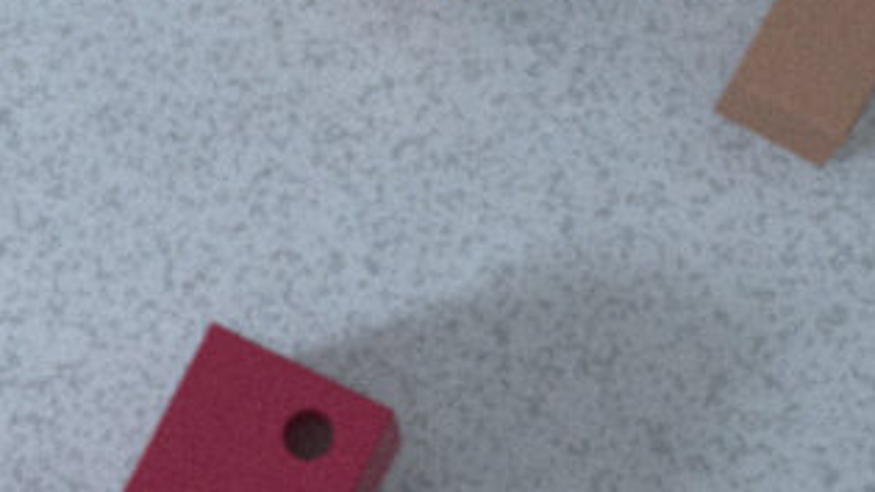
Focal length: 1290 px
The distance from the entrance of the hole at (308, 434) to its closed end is 0.013 meters.
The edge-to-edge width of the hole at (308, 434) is 0.010 meters.
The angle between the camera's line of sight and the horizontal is 76 degrees.
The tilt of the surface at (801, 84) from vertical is 90 degrees.
